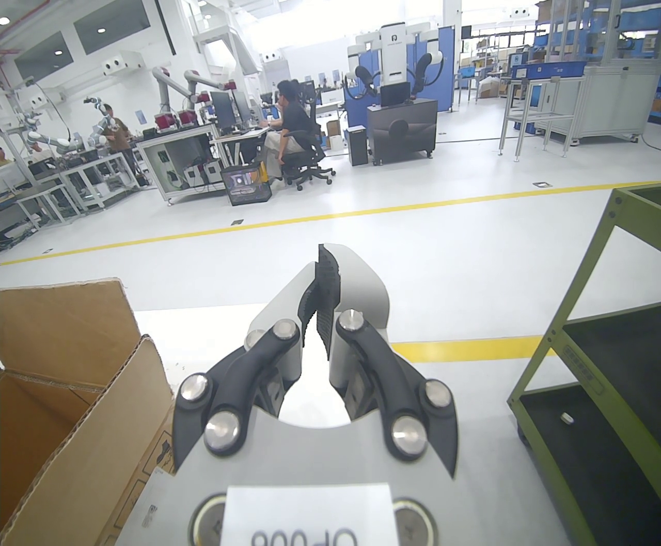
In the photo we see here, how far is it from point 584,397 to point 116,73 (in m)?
7.50

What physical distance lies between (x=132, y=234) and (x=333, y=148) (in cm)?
322.5

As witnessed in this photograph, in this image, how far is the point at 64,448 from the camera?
0.13 m

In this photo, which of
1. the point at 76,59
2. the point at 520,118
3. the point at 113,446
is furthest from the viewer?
the point at 76,59

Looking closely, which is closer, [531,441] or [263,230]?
[531,441]

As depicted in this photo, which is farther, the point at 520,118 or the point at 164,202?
the point at 164,202

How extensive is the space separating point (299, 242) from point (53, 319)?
72.07 inches

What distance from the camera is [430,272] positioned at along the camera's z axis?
144.8cm

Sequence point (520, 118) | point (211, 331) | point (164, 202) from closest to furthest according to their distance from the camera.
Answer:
1. point (211, 331)
2. point (520, 118)
3. point (164, 202)

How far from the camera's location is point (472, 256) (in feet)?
4.91

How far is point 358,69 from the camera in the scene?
2.85m

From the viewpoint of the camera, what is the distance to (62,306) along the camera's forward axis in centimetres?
19.8

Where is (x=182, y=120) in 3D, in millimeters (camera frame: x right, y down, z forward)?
(-1945, -2019, 3352)

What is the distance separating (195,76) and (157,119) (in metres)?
0.78

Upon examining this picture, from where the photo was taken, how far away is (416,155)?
11.024ft

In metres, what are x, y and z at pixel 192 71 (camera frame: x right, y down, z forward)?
(-1.785, -2.681, 3.249)

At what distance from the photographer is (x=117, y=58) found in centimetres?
433.4

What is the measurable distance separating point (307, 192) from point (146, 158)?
2.26 meters

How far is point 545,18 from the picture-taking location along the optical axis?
3.77 m

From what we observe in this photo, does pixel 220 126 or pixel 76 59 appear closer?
pixel 220 126

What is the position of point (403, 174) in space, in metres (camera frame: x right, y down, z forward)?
(0.951, -1.070, 2.886)

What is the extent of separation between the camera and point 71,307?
7.83 inches

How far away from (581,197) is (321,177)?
2.50 meters
